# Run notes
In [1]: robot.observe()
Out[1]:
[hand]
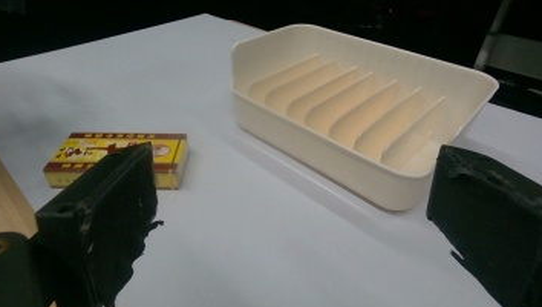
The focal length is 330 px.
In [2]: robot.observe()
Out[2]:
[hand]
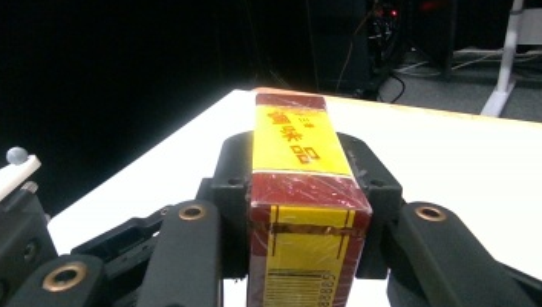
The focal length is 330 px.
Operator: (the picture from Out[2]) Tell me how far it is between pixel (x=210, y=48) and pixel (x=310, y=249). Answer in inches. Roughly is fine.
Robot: approx. 59 in
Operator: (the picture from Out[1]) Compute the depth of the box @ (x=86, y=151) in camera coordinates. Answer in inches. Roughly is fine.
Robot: approx. 12 in
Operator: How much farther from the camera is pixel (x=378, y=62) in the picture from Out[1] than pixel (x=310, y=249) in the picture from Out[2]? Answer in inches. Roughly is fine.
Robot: 12 in
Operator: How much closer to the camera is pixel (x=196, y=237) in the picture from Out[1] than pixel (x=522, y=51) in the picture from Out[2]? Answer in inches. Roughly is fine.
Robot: 63 in
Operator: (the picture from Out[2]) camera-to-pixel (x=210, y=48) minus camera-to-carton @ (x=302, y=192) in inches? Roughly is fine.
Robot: approx. 55 in
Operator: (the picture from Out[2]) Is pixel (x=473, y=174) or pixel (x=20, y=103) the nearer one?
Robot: pixel (x=473, y=174)
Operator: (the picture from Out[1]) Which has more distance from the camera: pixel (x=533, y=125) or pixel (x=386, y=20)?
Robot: pixel (x=386, y=20)
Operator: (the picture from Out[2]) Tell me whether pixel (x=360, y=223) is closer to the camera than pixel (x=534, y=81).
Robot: yep
